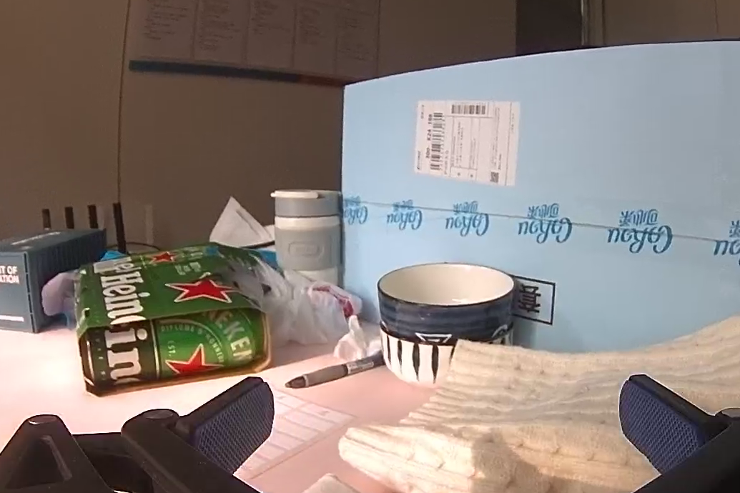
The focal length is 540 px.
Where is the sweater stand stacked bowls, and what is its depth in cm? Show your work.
Location: (443, 324)
Opposite edges: (380, 323), (512, 323)
Span in the image = 512 − 380 = 132 px
Physical span ≈ 10.2 cm
Depth = focal length × physical span ÷ span in the image = 540 × 10.2 ÷ 132 = 41.7 cm
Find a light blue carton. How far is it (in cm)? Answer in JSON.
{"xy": [590, 187], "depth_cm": 39.7}
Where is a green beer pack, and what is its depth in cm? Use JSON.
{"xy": [175, 324], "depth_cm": 38.3}
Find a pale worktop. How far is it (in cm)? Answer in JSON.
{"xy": [3, 367], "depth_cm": 36.3}
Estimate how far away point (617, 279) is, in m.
0.388
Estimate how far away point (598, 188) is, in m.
0.392
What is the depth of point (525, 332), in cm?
45.2
